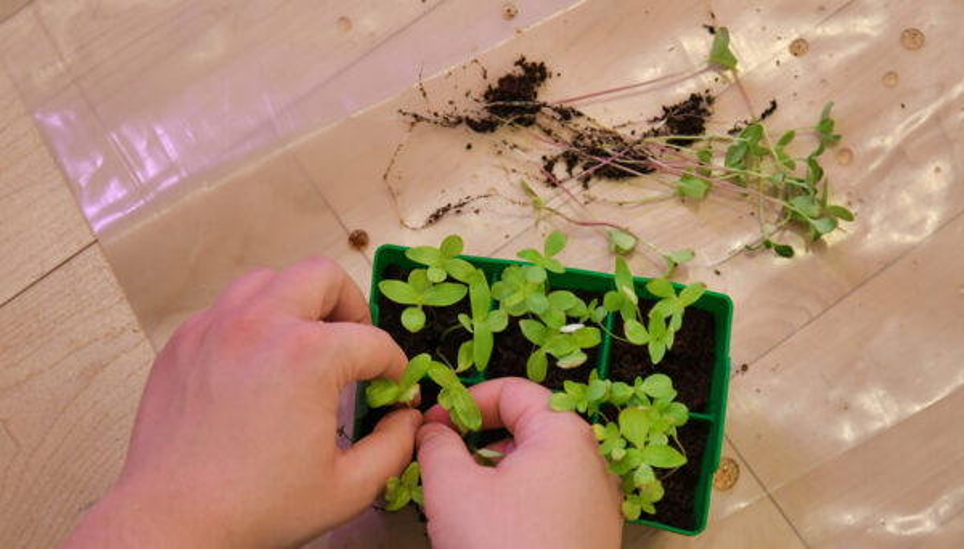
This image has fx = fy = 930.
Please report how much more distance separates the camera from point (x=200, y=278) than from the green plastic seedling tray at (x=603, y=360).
The depth gap between the green plastic seedling tray at (x=603, y=360) and the farther point (x=200, y=278) is 75 millimetres.
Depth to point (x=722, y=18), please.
The range from the camera to point (x=722, y=18) is 543 millimetres.
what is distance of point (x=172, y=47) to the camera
Judging by eye, point (x=172, y=47) is 557 millimetres from the camera.
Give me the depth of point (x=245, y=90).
The picture puts point (x=245, y=90) at a depth of 555 millimetres.
